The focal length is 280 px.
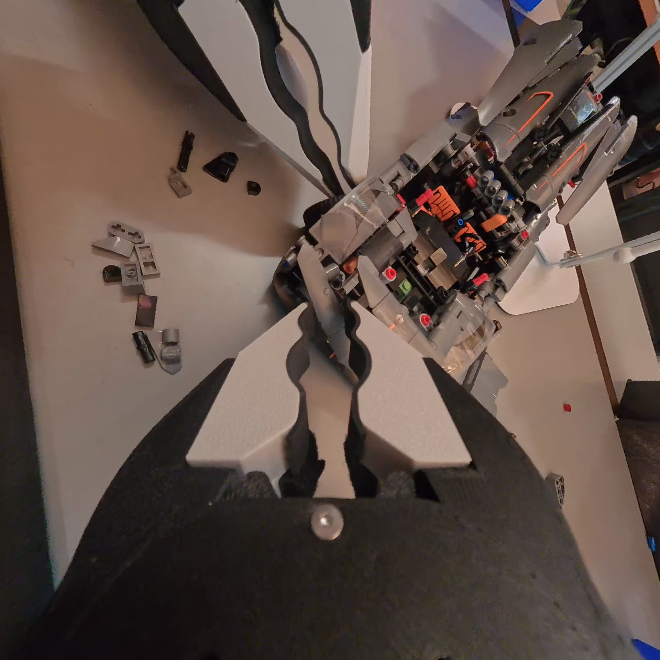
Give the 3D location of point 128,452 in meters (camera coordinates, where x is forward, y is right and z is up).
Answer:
(0.130, -0.095, -0.057)

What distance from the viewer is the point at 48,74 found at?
13.9 centimetres

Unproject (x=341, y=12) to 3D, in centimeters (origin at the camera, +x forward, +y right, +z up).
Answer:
(10.1, 0.4, 11.6)

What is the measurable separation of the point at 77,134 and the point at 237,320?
121 mm

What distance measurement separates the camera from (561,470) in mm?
271

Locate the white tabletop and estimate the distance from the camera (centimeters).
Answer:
(89, 107), 14.4 centimeters

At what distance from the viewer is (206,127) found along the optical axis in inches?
6.70

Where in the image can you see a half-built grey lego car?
[446,228]

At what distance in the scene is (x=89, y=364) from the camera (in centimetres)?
12.9

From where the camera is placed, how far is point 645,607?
29.8 cm

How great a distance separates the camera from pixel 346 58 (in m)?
0.11

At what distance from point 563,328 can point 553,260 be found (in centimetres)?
7.8

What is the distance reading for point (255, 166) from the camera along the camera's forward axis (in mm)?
181

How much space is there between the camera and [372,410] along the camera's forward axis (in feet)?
0.25

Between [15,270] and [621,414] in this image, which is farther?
[621,414]

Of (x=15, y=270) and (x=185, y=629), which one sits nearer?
(x=185, y=629)

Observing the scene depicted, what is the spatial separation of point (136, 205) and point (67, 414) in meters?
0.11

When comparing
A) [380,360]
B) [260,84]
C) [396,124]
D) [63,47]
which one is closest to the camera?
[380,360]

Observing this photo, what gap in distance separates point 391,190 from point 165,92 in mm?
145
